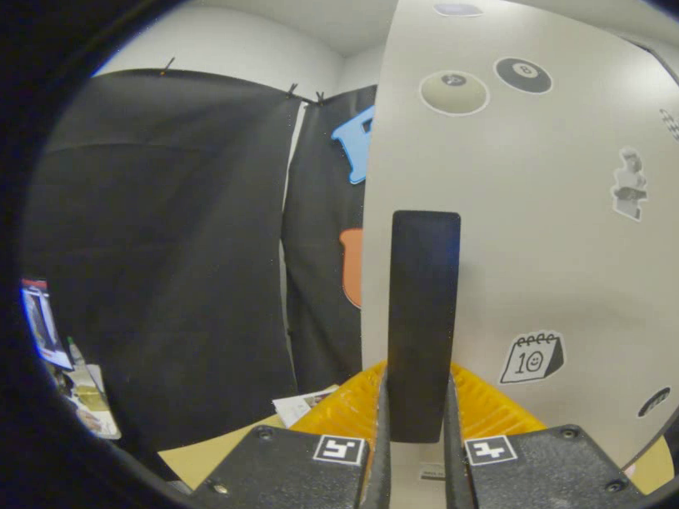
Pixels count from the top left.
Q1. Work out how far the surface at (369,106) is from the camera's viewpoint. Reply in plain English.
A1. 0.896 m.

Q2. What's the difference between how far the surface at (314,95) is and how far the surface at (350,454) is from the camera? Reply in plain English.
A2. Approximately 1.063 m.

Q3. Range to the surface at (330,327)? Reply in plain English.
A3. The surface at (330,327) sits about 0.993 m away.

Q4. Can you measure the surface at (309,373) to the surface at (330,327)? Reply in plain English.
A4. 0.329 m or so.

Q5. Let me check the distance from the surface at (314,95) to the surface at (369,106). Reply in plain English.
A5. Roughly 0.425 m in a straight line.

